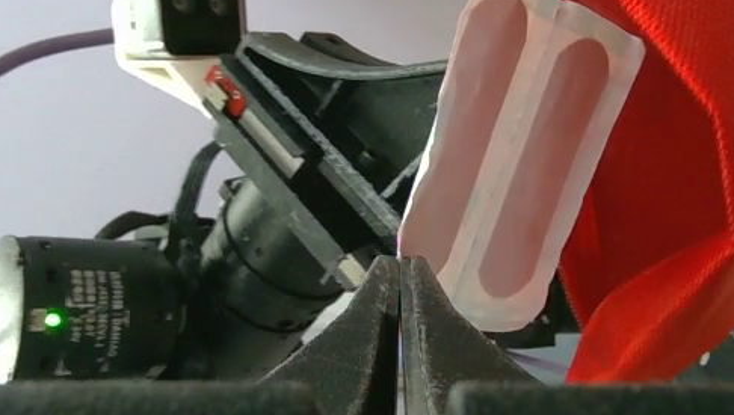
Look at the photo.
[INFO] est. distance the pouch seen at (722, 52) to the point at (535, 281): 2.7 inches
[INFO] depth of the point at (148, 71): 9.7 inches
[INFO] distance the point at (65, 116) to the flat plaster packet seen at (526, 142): 29.1 inches
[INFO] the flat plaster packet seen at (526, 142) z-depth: 5.6 inches
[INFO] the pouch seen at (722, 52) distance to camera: 4.1 inches
